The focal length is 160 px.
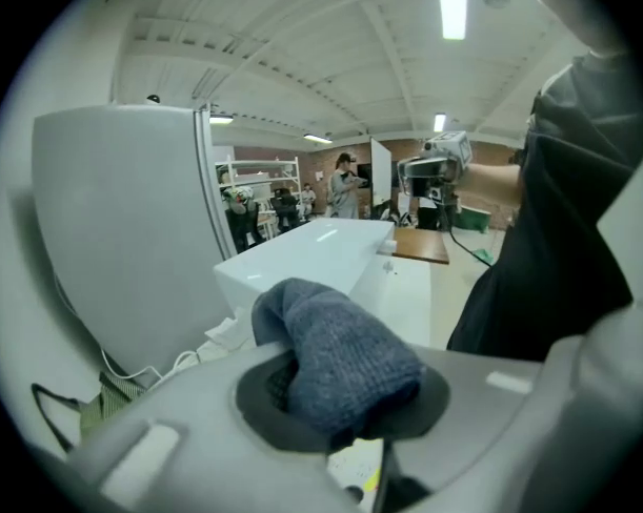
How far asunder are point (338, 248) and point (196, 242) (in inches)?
17.97

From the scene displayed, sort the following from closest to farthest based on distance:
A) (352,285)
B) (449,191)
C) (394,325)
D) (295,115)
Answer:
(352,285)
(449,191)
(394,325)
(295,115)

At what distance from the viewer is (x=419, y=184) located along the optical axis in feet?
0.974

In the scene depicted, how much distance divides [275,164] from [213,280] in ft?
12.930

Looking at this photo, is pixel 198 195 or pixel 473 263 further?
pixel 473 263

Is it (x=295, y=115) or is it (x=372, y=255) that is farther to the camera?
(x=295, y=115)

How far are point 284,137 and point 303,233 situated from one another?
5088mm

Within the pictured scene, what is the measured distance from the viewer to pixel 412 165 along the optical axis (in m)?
0.230

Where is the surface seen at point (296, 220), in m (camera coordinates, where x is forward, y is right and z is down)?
(2.722, -0.442, -0.633)

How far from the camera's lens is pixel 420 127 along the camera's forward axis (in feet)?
10.041

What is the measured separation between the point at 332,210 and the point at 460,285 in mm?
2157

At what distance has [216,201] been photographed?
0.487m

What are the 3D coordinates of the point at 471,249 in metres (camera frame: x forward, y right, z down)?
(2.175, 2.696, -0.125)

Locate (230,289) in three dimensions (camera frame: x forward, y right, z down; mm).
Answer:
(300, -185, 67)

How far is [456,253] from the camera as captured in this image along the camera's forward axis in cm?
213.8

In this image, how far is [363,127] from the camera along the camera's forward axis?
3.672m

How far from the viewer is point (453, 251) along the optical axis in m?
2.219

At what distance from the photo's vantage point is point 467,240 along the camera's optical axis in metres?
2.534

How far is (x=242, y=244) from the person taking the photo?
6.408 ft

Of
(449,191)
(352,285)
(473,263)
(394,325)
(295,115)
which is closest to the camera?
(352,285)

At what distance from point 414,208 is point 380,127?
2569 mm

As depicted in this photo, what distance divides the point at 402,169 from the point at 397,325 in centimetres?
40.9

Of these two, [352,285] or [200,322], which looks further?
[200,322]
